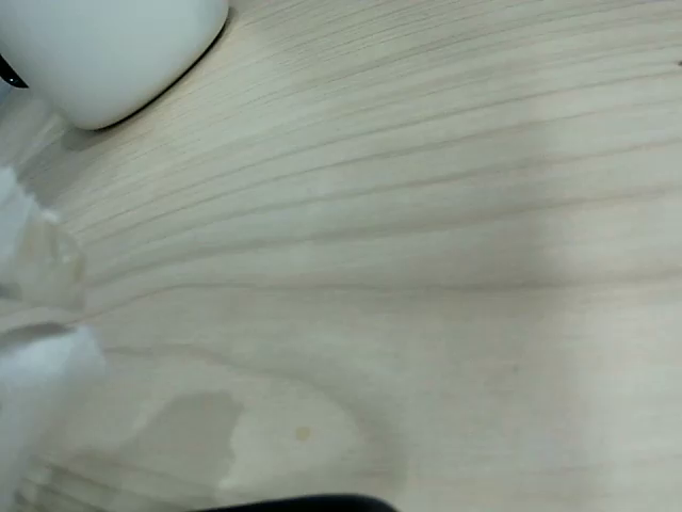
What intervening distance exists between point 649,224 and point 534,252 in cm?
1.6

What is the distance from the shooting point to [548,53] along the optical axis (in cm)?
10.8

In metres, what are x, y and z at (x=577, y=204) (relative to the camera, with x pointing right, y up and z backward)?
(0.028, 0.009, -0.083)

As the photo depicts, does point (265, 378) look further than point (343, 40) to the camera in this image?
No

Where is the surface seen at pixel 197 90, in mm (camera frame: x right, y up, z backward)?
(-53, 56, -183)

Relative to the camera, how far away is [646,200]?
0.254ft

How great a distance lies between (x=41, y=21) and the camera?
6.10 inches

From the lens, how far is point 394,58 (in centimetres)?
13.3

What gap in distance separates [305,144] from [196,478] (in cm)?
7.1

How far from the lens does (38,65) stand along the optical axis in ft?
0.558

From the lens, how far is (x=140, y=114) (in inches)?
7.80

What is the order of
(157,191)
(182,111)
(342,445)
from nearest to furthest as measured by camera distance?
(342,445), (157,191), (182,111)

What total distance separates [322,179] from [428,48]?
1.58 inches

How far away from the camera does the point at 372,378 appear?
8.2cm

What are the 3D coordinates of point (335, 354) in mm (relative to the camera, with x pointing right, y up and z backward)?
(-5, -12, -88)

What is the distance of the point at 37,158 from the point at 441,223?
230 millimetres

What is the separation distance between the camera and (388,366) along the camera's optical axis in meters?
0.082

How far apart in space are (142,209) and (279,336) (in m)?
0.073

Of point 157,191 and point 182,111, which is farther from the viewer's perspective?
point 182,111

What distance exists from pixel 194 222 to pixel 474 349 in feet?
0.248

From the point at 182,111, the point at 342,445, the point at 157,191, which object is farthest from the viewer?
the point at 182,111

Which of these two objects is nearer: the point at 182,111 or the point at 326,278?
the point at 326,278

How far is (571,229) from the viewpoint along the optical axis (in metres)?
0.081
